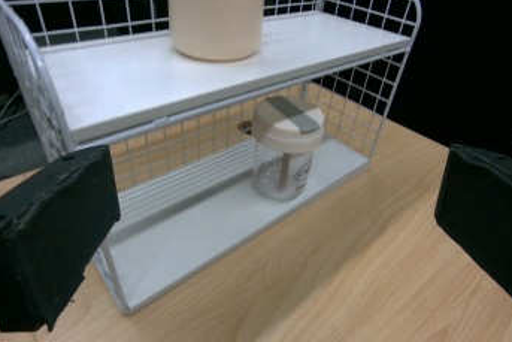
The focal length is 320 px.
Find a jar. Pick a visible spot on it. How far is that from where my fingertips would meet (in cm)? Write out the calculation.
Where the fingertips would meet: at (283, 181), depth ~ 11.2 cm
Jar: at (287, 121), depth ~ 34.8 cm
Forward = object depth - fingertip depth = 34.8 - 11.2 = 23.6 cm
Right of the fingertips ~ 2.7 cm
Down from the fingertips ~ -5.0 cm
Total distance = sqrt(forward**2 + right**2 + down**2) = sqrt(23.6**2 + 2.7**2 + (-5.0)**2) = 24.3 cm
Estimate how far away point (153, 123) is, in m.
0.21
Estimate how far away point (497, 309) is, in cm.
33.6
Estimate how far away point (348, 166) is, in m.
0.49
